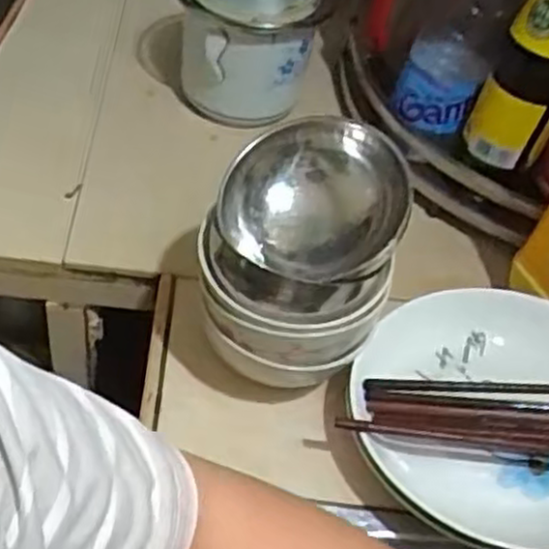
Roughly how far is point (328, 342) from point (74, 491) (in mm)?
259

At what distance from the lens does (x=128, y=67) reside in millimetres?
763

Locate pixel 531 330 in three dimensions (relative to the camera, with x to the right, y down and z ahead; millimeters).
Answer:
(185, 43, 576)

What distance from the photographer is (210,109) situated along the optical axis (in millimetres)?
761

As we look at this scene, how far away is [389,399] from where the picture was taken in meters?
0.524

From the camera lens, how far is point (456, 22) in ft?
2.175

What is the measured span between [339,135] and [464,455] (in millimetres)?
228

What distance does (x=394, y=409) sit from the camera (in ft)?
1.713

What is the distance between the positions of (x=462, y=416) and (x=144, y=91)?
444 mm

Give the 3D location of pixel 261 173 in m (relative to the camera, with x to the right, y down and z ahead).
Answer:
(-0.010, -0.065, 0.514)

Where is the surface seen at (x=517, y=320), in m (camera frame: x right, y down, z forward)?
(0.176, 0.036, 0.580)

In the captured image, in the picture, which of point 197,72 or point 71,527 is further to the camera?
point 197,72

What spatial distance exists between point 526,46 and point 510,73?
0.029 meters

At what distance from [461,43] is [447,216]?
14.1 cm

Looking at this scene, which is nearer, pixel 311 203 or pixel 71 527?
pixel 71 527

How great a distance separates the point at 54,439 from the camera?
0.231m

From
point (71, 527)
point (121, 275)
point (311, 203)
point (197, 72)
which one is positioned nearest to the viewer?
point (71, 527)

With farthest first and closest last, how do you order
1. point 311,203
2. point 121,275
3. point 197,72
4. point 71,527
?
point 197,72, point 121,275, point 311,203, point 71,527

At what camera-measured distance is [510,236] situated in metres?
0.696

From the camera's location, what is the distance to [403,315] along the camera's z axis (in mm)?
584

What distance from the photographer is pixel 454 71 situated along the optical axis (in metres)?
0.696

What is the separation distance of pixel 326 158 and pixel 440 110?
0.791ft
